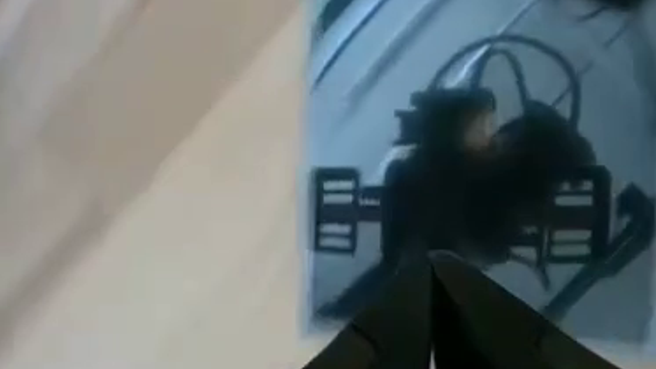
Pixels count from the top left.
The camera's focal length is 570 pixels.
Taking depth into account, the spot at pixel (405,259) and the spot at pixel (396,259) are 0.3 centimeters apart.
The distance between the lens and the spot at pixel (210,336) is 22.8 centimeters.
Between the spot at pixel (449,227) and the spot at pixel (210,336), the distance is 10.3 centimeters.
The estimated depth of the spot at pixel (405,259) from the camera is 21.2 centimeters.
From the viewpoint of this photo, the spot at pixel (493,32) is 20.2 centimeters away.
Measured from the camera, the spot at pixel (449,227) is 21.0 centimeters away.
